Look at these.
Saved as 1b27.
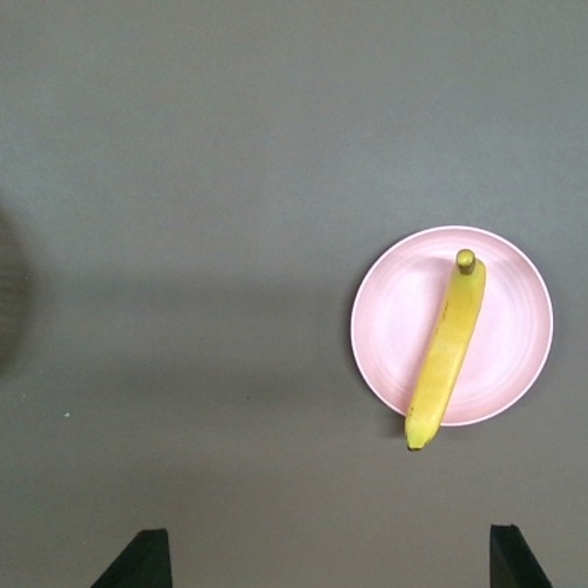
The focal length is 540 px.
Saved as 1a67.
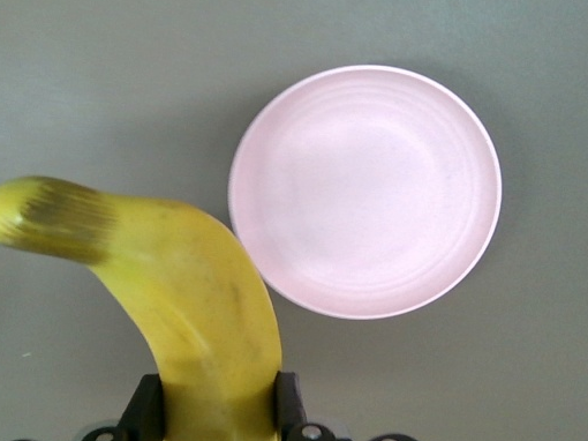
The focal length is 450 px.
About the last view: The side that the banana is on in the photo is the left.
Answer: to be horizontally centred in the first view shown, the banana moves left.
